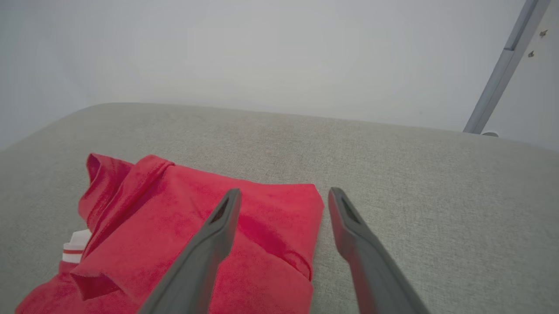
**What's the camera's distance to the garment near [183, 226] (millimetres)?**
148 millimetres

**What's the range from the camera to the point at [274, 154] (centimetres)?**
30.0 centimetres

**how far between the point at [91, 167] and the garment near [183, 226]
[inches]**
3.6 inches

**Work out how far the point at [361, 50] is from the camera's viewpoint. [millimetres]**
454 millimetres

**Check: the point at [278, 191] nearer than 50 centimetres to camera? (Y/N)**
Y

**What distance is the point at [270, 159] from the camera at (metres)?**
0.291 metres

